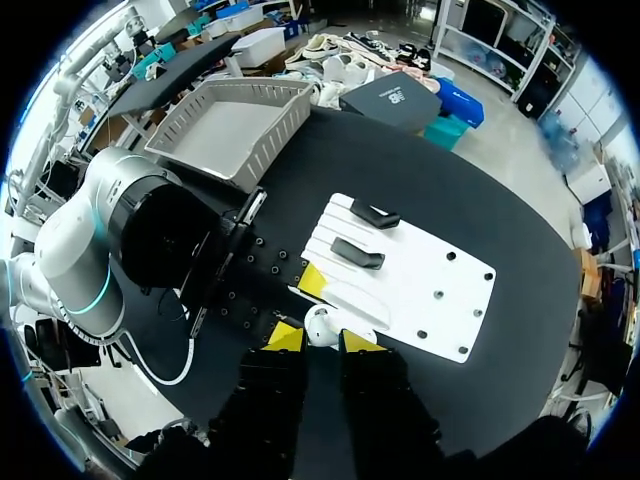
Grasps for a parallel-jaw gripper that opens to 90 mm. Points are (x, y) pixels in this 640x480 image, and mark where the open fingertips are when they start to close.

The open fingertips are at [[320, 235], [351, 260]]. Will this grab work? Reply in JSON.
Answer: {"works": false, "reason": "finger_hits_object"}

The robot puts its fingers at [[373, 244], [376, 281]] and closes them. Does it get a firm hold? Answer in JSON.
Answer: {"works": true}

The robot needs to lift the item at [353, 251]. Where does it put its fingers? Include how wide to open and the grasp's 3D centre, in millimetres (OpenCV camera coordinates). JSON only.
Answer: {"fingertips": [[349, 271], [361, 243]], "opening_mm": 42, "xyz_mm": [42, 8, 280]}

